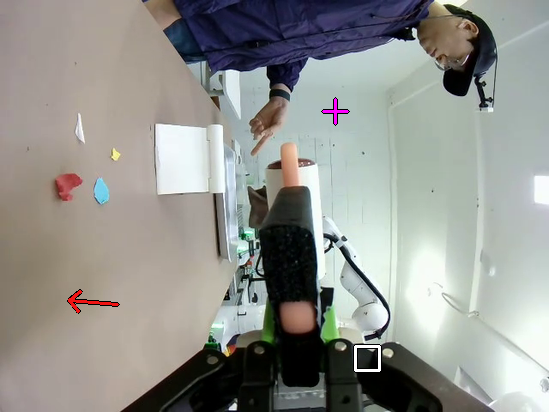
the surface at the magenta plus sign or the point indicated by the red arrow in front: The point indicated by the red arrow
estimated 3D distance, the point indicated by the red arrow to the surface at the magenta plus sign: 169.5in
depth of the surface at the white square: 3.6in
